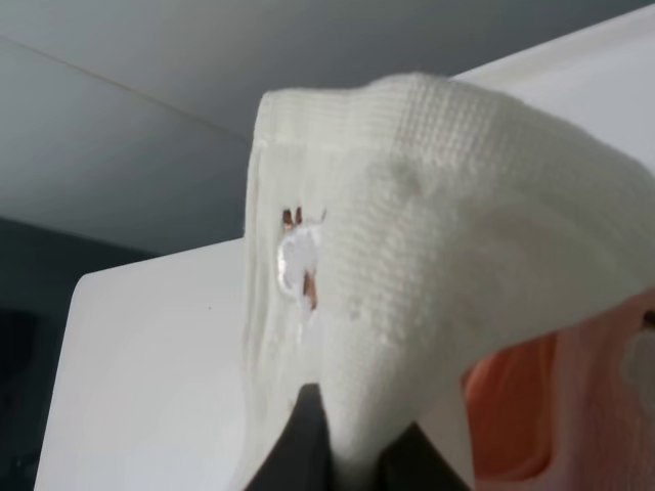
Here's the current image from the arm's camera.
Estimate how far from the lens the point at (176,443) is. The distance between the lens and the point at (176,443) is 17.7 in.
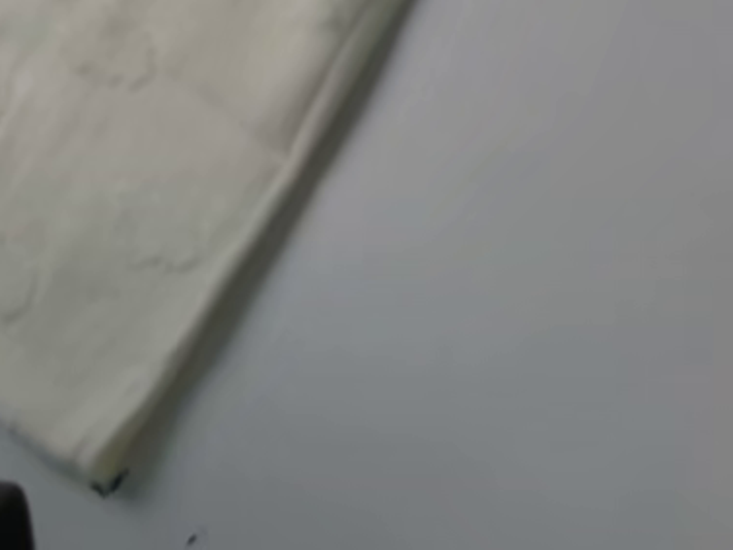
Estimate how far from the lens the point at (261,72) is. The distance between the lens and the point at (261,72) is 14.3 in.
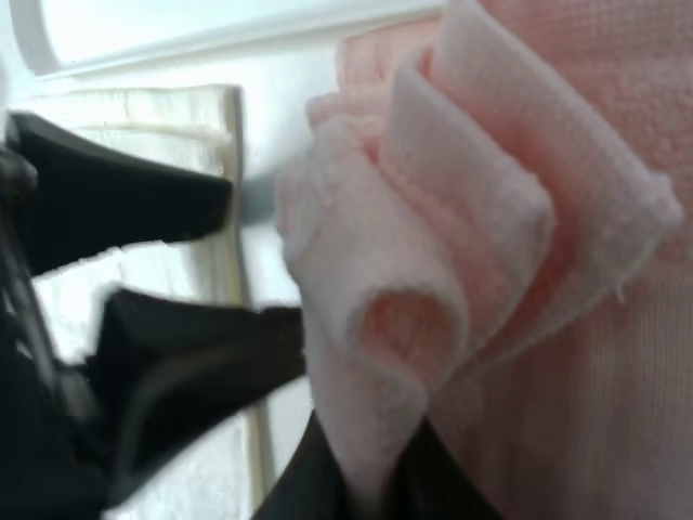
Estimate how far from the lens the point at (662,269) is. The distance between the lens and the point at (662,269) is 5.1 in.
